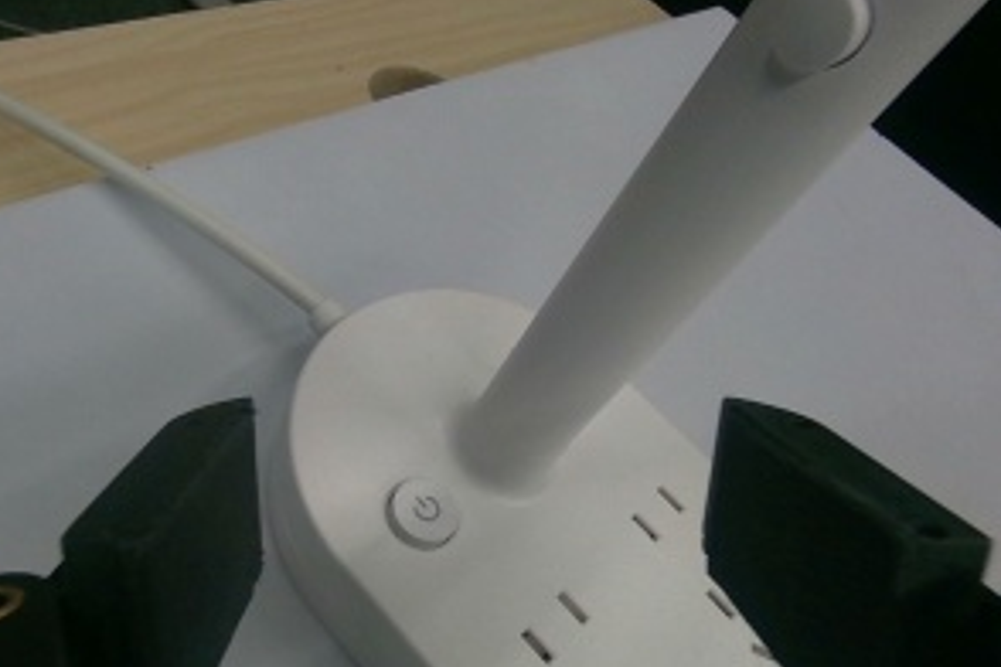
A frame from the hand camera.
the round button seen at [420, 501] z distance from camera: 16 centimetres
